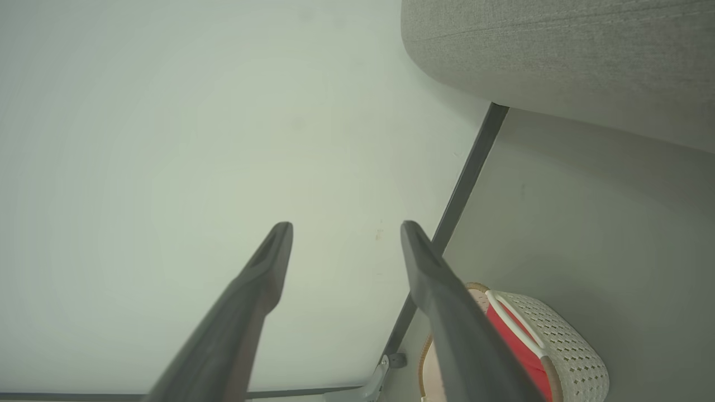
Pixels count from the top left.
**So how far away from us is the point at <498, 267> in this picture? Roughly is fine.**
About 589 millimetres from the camera.

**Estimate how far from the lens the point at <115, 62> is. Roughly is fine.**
The point at <115, 62> sits about 409 millimetres away.

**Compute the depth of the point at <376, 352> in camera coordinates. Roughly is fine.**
That's 953 millimetres.

